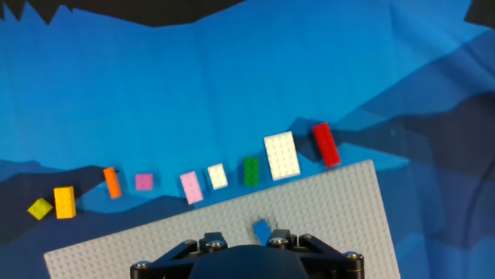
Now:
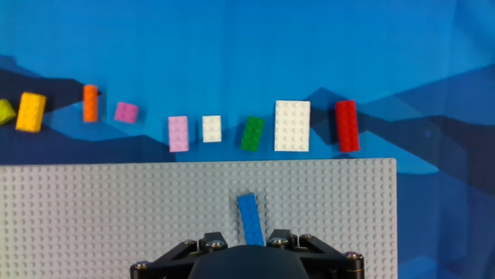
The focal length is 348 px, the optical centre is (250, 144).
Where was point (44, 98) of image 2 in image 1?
[71, 187]
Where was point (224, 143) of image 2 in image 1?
[231, 185]
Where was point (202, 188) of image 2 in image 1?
[222, 225]
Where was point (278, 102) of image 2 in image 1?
[265, 139]
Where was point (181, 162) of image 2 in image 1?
[199, 208]
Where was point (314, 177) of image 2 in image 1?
[310, 192]
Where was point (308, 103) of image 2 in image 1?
[290, 133]
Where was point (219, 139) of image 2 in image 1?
[225, 183]
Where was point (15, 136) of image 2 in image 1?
[58, 224]
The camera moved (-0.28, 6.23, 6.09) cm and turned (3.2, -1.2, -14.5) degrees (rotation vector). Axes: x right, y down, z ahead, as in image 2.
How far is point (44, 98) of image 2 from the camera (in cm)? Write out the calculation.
Match in image 1: (71, 187)
Lens distortion: small
Without the rotation = (71, 187) rotated by (-3.2, 1.2, 14.5) degrees = (72, 161)
Shift in y = 161 - 98 = 63 px
Pixels from centre = 161 - 144 = 17 px
Depth = (focal length * move down - pixels from centre * move ahead) / shift = (348 * 6.23 - 17 * 6.09) / 63 = (2168.04 - 103.53) / 63 = 2064.51 / 63 = 32.8 cm
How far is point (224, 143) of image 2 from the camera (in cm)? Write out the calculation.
Match in image 1: (231, 185)
Lens distortion: small
Without the rotation = (231, 185) rotated by (-3.2, 1.2, 14.5) degrees = (226, 199)
Shift in y = 199 - 143 = 56 px
Pixels from centre = 199 - 144 = 55 px
Depth = (focal length * move down - pixels from centre * move ahead) / shift = (348 * 6.23 - 55 * 6.09) / 56 = (2168.04 - 334.95) / 56 = 1833.09 / 56 = 32.7 cm
